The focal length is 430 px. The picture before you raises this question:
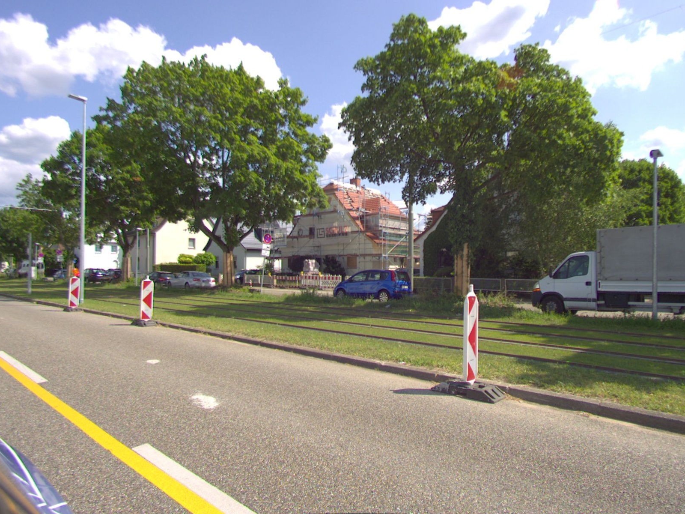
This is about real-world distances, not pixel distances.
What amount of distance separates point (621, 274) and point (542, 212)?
10.7 m

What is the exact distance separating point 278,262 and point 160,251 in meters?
19.5

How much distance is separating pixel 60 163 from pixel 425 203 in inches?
1277

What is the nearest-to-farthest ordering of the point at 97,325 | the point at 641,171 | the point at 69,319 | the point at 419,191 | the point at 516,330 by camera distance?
1. the point at 516,330
2. the point at 97,325
3. the point at 69,319
4. the point at 419,191
5. the point at 641,171

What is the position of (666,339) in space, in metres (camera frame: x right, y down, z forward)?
(7.21, 1.78, 9.18)

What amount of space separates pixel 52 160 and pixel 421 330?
1467 inches

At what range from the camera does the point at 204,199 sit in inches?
1147

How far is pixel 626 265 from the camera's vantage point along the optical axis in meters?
12.4

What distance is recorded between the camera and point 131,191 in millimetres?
37513

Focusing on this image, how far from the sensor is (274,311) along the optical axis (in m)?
16.0

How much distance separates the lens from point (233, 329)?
1019 cm

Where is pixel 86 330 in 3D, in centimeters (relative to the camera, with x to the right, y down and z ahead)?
(-627, 174, 1079)

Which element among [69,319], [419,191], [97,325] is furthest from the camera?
[419,191]

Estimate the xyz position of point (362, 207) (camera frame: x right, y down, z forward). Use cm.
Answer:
(204, -478, 4196)

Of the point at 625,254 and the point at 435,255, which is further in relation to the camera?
the point at 435,255

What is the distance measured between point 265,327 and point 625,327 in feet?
30.7

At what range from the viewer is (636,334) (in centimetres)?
971

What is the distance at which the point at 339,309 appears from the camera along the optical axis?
16.4m

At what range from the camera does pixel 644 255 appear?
12.1 meters

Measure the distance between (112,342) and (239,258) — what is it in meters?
43.2

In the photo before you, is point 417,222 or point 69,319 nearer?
point 69,319

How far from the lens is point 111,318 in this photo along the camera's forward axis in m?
13.8

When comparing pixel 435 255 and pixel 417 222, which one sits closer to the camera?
pixel 435 255
